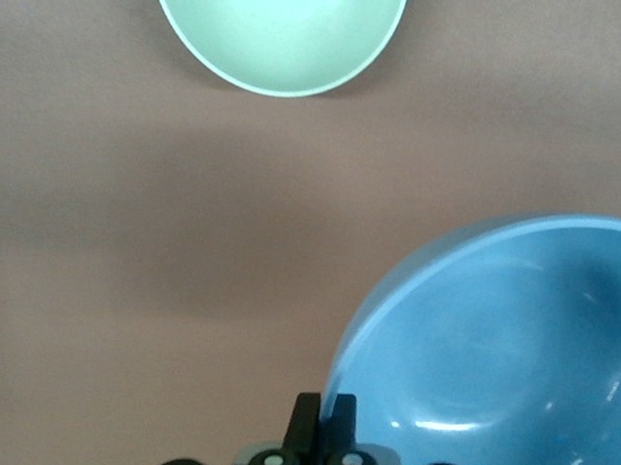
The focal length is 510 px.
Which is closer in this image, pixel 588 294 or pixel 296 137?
pixel 588 294

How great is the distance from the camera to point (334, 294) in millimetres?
399

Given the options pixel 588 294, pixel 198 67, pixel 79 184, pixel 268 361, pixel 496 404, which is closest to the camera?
pixel 588 294

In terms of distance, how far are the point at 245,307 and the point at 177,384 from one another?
0.091 metres

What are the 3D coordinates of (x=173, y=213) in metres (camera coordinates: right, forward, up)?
(-0.097, 0.373, 0.013)

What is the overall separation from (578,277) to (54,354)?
0.386 metres

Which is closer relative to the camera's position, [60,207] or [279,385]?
[60,207]

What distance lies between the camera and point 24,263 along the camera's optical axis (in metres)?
0.382

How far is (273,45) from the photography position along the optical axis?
0.318 meters

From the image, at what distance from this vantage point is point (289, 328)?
40.8cm

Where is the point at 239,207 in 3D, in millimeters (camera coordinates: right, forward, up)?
(-50, 372, 18)

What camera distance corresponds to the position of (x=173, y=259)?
385mm

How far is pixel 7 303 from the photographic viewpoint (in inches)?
15.44

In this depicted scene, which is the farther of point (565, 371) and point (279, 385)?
point (279, 385)

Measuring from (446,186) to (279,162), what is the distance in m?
0.124

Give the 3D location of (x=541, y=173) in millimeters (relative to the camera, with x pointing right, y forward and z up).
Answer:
(175, 370, 45)

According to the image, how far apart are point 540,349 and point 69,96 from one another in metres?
0.319

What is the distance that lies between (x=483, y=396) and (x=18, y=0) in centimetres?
34.4

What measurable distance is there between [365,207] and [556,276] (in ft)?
0.684

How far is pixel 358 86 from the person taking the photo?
346 mm

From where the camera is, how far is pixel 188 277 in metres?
0.390

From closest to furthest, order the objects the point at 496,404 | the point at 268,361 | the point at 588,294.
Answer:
the point at 588,294 < the point at 496,404 < the point at 268,361

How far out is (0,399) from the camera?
42.1 centimetres
